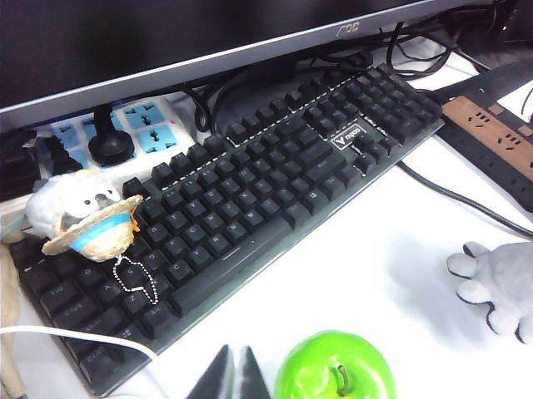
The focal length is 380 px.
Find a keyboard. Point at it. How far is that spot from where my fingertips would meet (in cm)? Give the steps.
Where the fingertips would meet: at (236, 351), depth ≈ 9.5 cm
Keyboard: at (228, 204), depth ≈ 33.3 cm
Ahead = object depth - fingertip depth = 33.3 - 9.5 = 23.8 cm
Right of the fingertips ≈ -3.1 cm
Down from the fingertips ≈ -3.5 cm
Total distance = √(ahead² + right² + down²) = √(23.8² + (-3.1)² + (-3.5)²) = 24.3 cm
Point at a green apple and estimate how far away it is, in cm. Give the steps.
Location: (334, 365)
Edges: (283, 364), (386, 364)
Apparent size = 386 - 283 = 103 px
Physical size ≈ 6.4 cm
Distance from the camera = focal length × physical size / apparent size = 380 × 6.4 / 103 = 23.6 cm
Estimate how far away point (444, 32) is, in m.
0.609
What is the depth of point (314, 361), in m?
0.234
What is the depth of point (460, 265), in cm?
31.5
